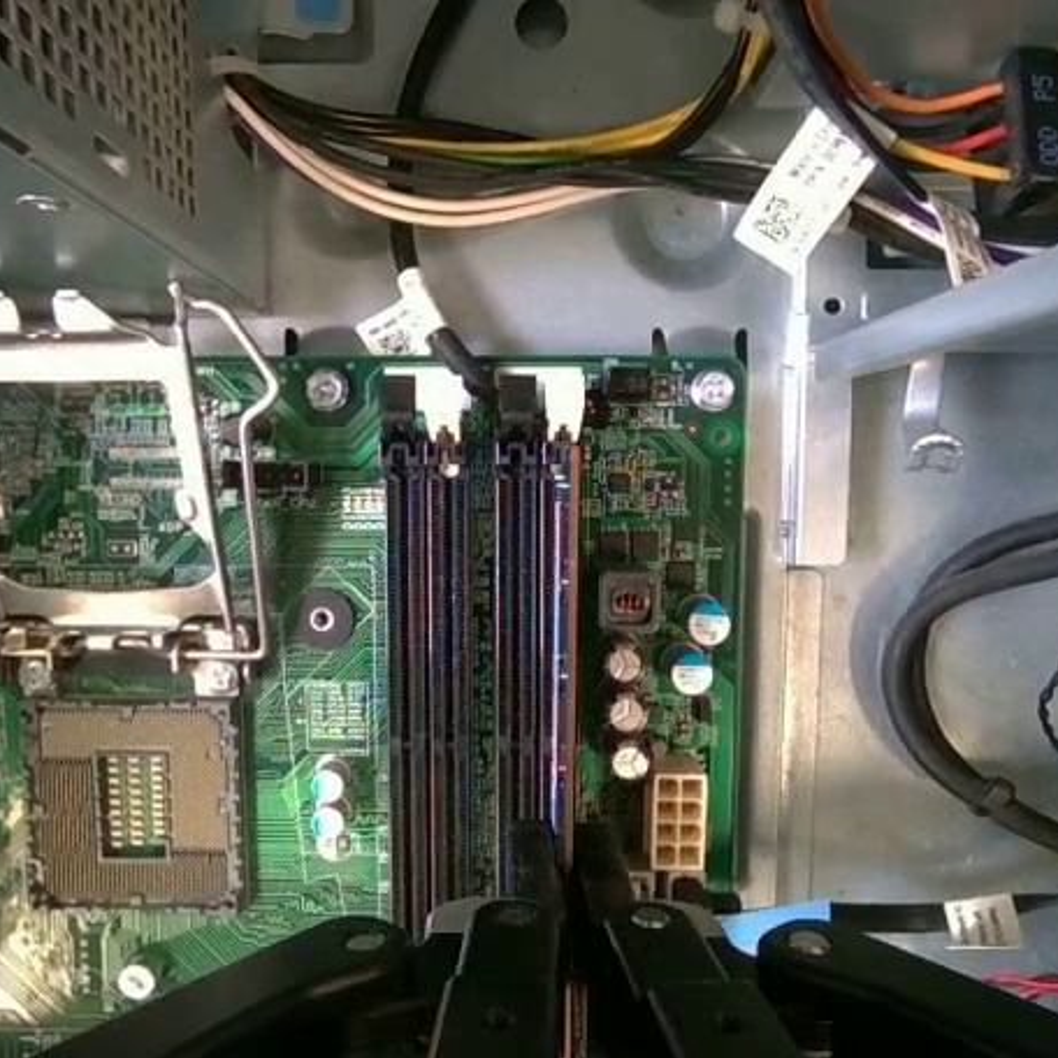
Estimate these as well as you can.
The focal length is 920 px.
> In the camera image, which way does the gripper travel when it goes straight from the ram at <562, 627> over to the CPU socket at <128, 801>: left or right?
left
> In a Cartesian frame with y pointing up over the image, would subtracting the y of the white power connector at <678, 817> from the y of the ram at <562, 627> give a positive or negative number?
positive
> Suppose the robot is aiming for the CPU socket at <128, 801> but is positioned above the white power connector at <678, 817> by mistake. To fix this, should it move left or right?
left
